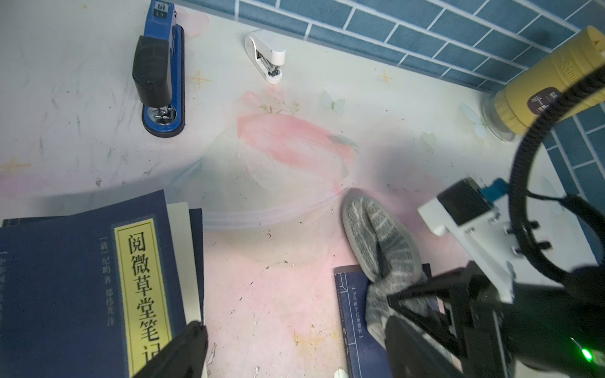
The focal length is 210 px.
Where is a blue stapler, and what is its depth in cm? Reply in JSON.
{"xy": [160, 75], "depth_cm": 19.3}
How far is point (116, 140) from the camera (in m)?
0.221
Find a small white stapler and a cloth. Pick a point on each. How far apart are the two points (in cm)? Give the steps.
Small white stapler: pixel (267, 55), depth ≈ 27.7 cm
Cloth: pixel (380, 242), depth ≈ 25.8 cm
Difference across the image ≈ 26.6 cm
Depth difference = 27.7 - 25.8 = 1.9 cm
Straight-line distance = sqrt(difference across the image^2 + depth difference^2) = sqrt(26.6^2 + 1.9^2) = 26.7 cm
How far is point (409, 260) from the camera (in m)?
0.230
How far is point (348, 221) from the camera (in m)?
0.269
